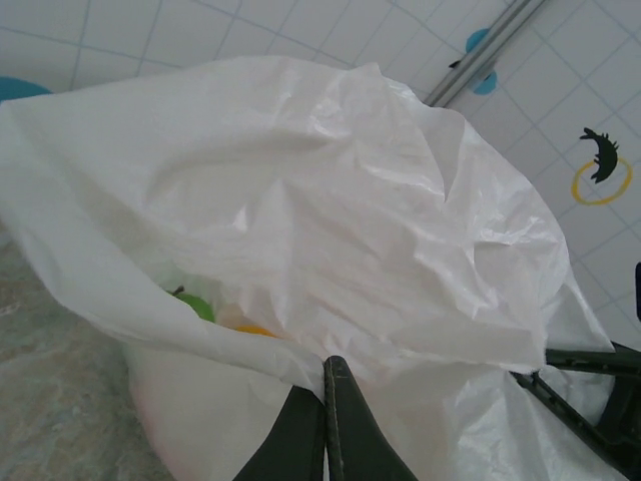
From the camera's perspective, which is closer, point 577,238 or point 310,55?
point 310,55

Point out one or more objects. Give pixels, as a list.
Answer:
- green fruit (198, 306)
- bag (331, 200)
- yellow-orange fruit (250, 329)

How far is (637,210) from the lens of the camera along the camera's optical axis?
55.7cm

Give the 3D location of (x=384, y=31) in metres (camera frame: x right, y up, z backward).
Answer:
(0.092, 0.300, -0.555)

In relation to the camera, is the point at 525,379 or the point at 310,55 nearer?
the point at 525,379

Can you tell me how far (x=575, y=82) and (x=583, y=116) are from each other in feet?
0.18

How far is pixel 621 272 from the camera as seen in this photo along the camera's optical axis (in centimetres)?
57.4

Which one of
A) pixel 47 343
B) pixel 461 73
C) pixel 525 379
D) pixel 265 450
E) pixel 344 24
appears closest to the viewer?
pixel 265 450

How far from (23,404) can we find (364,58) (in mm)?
569

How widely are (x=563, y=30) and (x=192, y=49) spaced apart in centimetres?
56.1

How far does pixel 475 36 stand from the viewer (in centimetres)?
65.5

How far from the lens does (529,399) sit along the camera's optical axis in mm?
226

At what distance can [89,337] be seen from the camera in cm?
34.3

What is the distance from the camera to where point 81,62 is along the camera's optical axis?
1.315ft

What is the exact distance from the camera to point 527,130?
2.141 feet

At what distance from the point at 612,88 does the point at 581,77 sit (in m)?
0.05

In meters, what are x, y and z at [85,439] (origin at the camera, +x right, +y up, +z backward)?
(-0.180, -0.152, -0.299)

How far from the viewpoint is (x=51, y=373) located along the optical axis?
1.023ft
